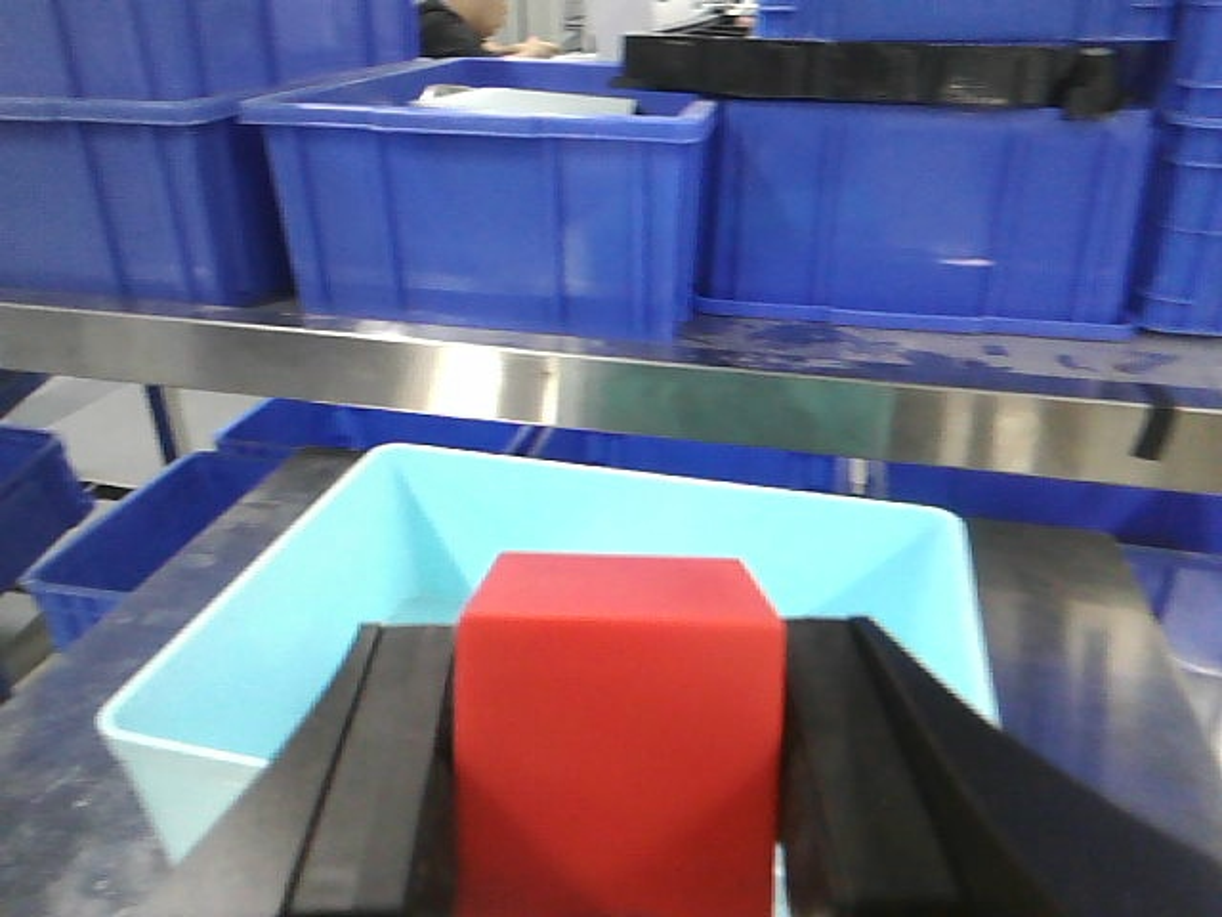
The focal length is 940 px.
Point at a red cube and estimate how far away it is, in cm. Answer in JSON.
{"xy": [621, 679], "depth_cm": 9.7}
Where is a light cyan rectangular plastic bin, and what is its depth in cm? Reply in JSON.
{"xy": [401, 539], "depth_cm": 55.2}
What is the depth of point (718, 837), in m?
0.10
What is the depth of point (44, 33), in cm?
71.1
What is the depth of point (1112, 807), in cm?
7.4
